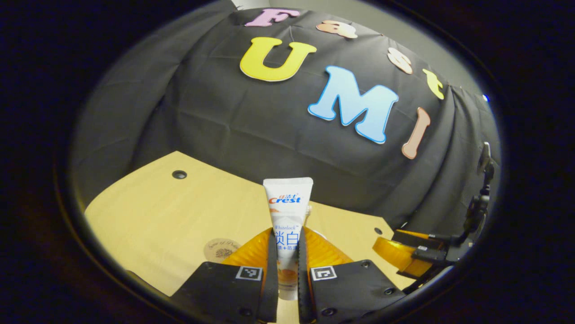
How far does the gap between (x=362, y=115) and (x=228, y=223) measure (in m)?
0.761

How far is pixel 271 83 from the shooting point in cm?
58.6

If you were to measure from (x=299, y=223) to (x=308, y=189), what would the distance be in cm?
3.5

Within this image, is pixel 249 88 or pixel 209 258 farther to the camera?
pixel 249 88

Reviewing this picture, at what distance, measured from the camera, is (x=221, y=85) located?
1.891 ft

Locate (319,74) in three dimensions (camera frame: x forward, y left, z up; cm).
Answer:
(57.1, -15.6, 51.6)

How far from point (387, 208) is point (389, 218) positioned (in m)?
0.134

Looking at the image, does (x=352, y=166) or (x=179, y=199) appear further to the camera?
(x=352, y=166)

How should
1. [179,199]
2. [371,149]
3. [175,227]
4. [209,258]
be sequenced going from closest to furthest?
[209,258], [175,227], [179,199], [371,149]

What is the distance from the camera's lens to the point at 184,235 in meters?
0.230

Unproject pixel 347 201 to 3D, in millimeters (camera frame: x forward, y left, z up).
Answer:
(739, -336, -232)

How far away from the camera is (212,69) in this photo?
1.773 feet

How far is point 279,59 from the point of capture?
0.548 m

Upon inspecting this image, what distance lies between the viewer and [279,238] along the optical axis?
0.109 metres

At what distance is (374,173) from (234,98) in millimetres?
852

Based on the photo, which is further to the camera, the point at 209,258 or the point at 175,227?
the point at 175,227

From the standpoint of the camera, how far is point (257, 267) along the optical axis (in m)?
0.069

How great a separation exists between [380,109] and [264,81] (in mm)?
605

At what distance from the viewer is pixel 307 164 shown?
68.8 cm

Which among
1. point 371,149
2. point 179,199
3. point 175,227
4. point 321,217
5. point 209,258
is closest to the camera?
point 209,258

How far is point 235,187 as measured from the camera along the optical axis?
521mm

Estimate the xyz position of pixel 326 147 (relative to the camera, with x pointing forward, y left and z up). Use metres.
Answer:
(0.666, -0.184, 0.098)

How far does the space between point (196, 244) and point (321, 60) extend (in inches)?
37.66
